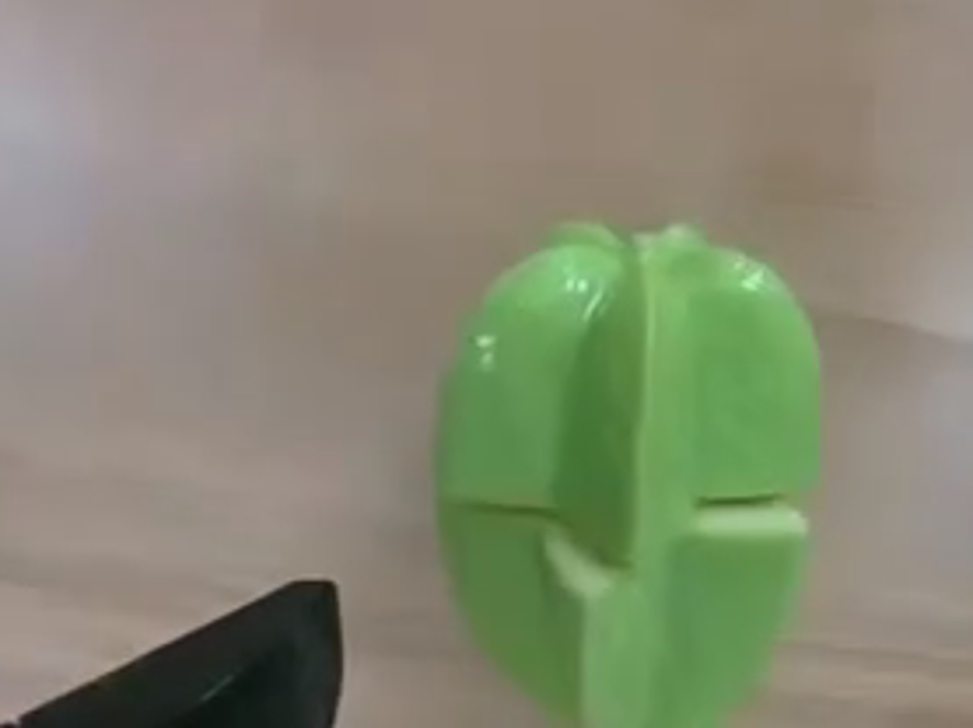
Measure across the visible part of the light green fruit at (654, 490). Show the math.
Real size ≈ 4.7 cm
Edges: (435, 490), (806, 490)
Size in the image = 806 − 435 = 371 px
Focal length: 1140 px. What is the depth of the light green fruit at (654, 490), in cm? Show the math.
Distance = focal length × real size / size in the image = 1140 × 4.7 / 371 = 14.4 cm
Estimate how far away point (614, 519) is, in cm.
13.7
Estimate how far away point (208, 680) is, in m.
0.08
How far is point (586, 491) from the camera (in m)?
0.14
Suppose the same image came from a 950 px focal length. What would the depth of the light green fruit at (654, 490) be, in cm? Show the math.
Distance = focal length × real size / size in the image = 950 × 4.7 / 371 = 12.0 cm
